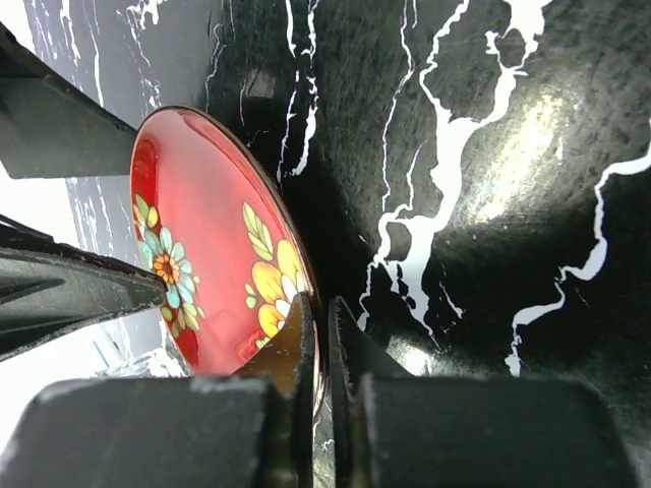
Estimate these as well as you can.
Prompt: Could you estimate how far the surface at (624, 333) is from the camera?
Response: 8.5 cm

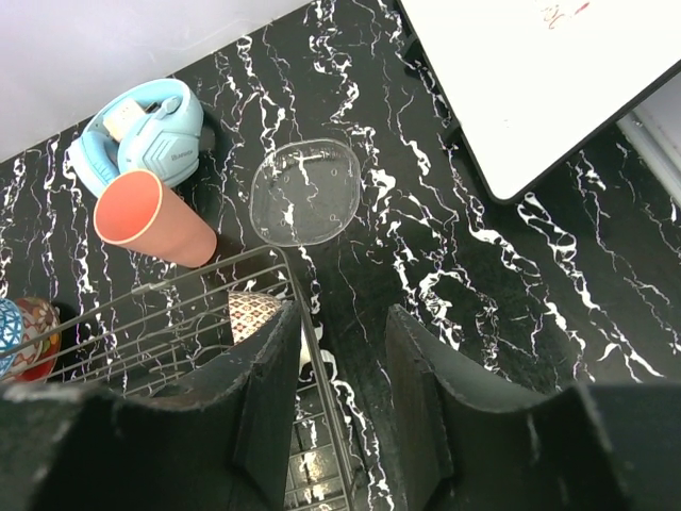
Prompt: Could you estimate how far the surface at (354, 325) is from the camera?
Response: 46.2 cm

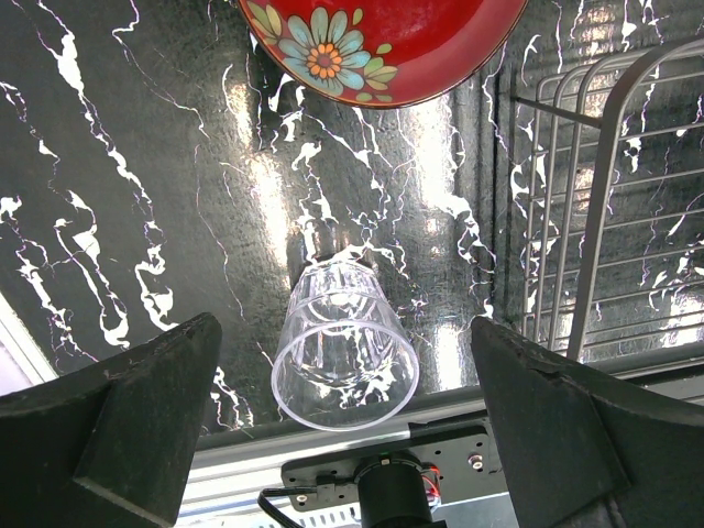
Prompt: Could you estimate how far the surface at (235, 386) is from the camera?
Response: 35.4 cm

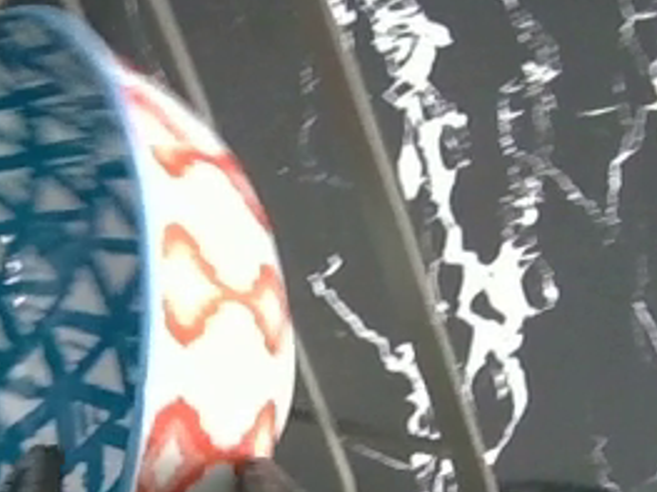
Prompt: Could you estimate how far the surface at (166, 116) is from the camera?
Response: 15.1 cm

